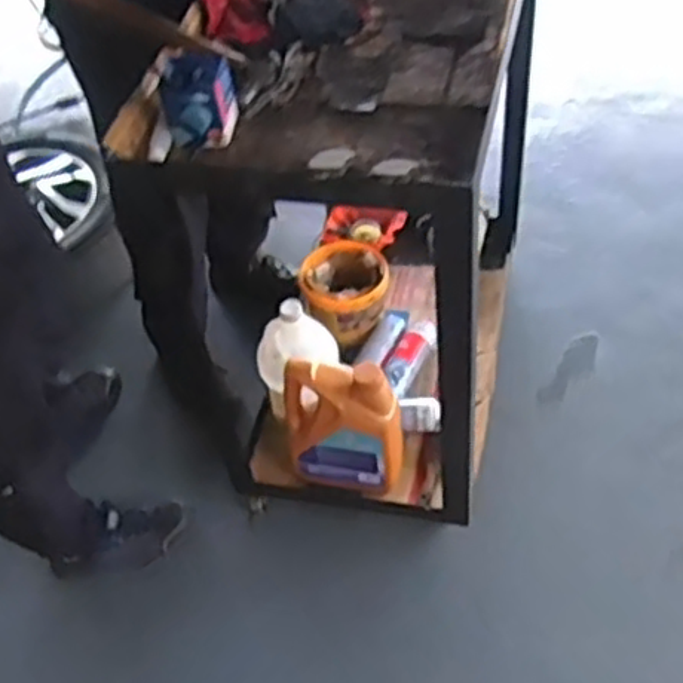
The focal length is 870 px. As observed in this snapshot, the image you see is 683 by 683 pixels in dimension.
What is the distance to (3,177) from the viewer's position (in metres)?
1.072

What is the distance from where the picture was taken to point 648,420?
168.7cm

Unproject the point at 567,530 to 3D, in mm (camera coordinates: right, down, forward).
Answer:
(412, 344, 1538)

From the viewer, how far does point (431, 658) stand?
4.821 feet

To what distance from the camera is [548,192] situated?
79.41 inches

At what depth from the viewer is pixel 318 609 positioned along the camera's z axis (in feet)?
5.048

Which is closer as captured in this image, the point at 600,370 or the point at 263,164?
the point at 263,164

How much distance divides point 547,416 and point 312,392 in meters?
0.540

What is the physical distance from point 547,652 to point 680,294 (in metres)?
0.826

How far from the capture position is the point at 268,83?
1.175 metres

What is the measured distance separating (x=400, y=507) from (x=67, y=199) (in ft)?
3.528

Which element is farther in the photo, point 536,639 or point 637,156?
point 637,156

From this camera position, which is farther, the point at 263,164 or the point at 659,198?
the point at 659,198

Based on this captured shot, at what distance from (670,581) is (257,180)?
3.235 ft

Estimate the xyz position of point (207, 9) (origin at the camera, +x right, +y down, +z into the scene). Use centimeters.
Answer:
(-19.0, -47.0, 128.2)

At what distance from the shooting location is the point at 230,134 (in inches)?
44.66

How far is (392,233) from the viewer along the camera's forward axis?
6.309 ft

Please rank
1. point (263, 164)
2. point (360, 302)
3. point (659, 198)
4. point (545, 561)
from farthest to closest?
1. point (659, 198)
2. point (360, 302)
3. point (545, 561)
4. point (263, 164)

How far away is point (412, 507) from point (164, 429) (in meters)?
0.548

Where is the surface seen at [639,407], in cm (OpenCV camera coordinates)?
(59.7, 13.3, 171.0)

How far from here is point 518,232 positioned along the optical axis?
6.391ft

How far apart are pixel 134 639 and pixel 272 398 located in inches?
19.66

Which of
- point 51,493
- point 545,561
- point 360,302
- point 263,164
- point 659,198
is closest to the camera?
point 263,164
